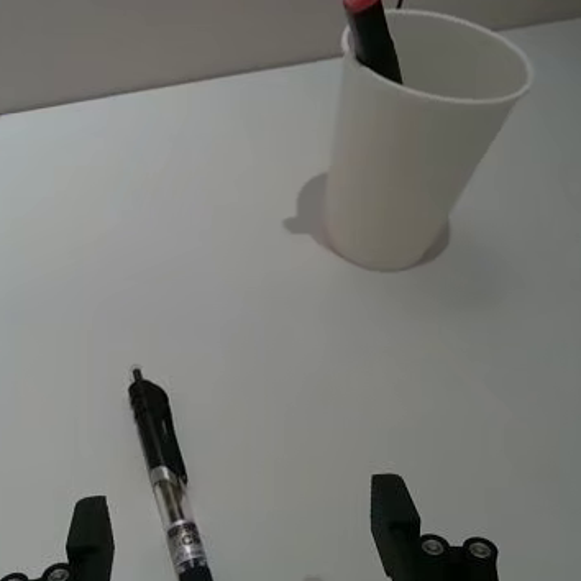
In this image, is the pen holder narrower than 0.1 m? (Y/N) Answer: Y
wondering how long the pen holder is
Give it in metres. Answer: At full length, the pen holder measures close to 0.13 m.
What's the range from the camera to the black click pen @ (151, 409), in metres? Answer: Measured from the camera, the black click pen @ (151, 409) is 0.29 m away.
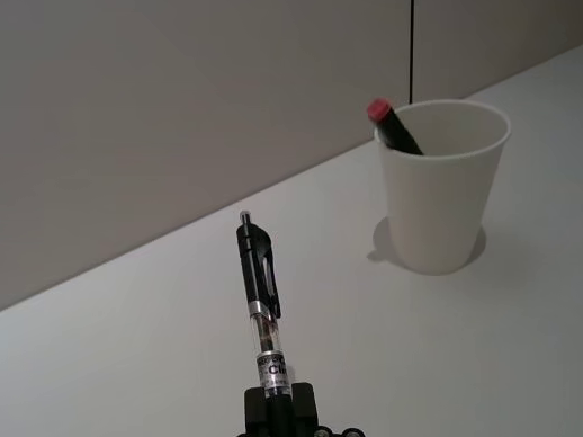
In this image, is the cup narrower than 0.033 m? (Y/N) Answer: N
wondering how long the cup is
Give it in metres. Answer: At full length, the cup measures close to 0.13 m.
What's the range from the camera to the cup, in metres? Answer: Measured from the camera, the cup is 0.30 m away.
